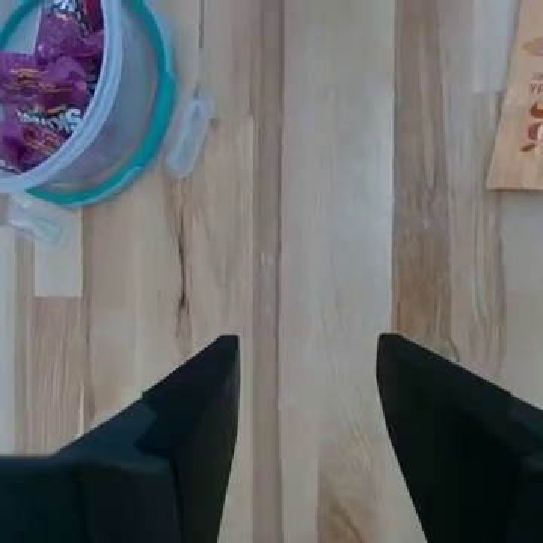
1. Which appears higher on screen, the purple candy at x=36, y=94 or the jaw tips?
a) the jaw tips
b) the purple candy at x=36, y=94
b
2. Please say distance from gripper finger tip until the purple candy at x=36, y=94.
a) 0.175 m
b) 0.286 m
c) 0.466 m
b
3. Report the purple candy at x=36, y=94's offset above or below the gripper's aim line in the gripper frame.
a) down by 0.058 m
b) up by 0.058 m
b
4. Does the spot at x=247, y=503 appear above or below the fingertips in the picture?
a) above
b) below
b
